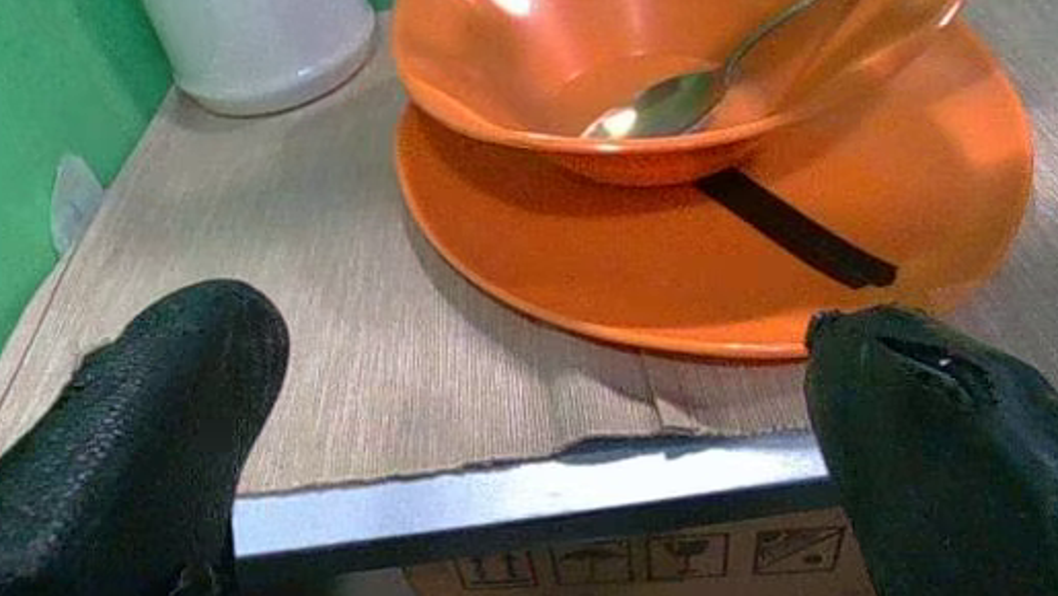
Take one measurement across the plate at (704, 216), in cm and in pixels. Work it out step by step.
Real size ≈ 18.6 cm
Opposite edges: (444, 257), (1031, 166)
Apparent size = sqrt((1031 - 444)^2 + (257 - 166)^2) = 594 px
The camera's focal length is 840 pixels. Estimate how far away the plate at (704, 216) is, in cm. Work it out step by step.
Distance = focal length * real size / apparent size = 840 * 18.6 / 594 = 26.3 cm
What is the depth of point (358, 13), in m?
0.415
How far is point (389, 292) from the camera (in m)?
0.288
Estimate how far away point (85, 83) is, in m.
0.363
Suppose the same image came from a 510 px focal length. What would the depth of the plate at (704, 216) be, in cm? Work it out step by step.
Distance = focal length * real size / apparent size = 510 * 18.6 / 594 = 16.0 cm
